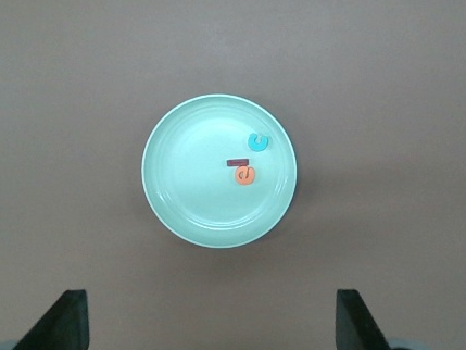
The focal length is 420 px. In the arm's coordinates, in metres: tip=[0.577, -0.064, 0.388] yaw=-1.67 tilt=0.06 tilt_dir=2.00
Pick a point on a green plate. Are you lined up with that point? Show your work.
Green plate: at (194, 194)
Where the gripper would land: (248, 152)
Error right in the picture ≈ -0.071 m
Error up in the picture ≈ -0.054 m
Picture right, in the arm's axes = (cos(yaw), sin(yaw)) = (cos(-1.67), sin(-1.67)) = (-0.099, -0.995)
Picture up, in the arm's axes = (-sin(yaw), cos(yaw)) = (0.995, -0.099)
Move = error right × picture right + error up × picture up = -0.071 × (-0.099, -0.995) + (-0.054) × (0.995, -0.099) = (-0.047, 0.076) m
Goal = tip + move = (0.577, -0.064) + (-0.047, 0.076) = (0.530, 0.012) m
Distance to move = √((-0.047)² + 0.076²) = 0.089 m
Lined up (within 0.02 m)? 0.089 ≥ 0.02, so no
